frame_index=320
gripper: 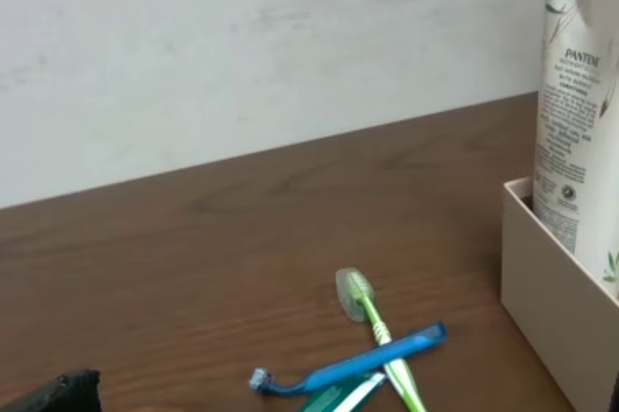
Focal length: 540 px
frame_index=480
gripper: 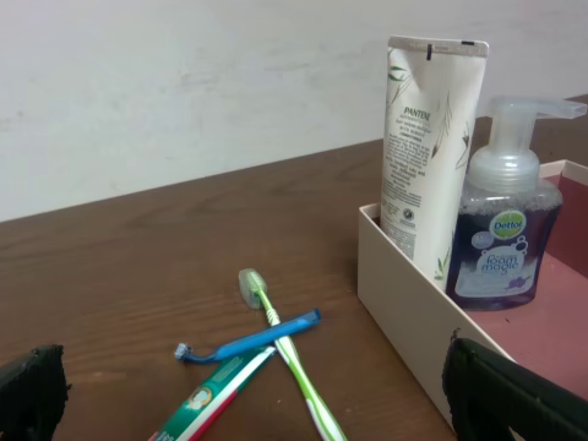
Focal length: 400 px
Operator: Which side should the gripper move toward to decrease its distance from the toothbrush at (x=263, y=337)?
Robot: right
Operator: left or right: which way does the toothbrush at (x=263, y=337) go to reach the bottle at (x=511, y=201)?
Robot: right
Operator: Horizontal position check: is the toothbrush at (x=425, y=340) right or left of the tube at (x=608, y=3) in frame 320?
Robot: left
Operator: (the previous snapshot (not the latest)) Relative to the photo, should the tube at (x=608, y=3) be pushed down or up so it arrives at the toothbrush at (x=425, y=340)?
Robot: down
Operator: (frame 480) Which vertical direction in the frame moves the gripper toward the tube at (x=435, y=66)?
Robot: up
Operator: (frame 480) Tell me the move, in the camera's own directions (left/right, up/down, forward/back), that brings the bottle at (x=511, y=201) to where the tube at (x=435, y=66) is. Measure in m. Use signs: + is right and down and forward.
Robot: (-0.076, -0.074, -0.050)
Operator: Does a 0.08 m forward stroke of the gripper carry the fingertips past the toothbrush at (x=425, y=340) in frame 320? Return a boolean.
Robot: False
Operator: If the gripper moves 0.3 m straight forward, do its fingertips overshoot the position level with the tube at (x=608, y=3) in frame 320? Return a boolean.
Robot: True
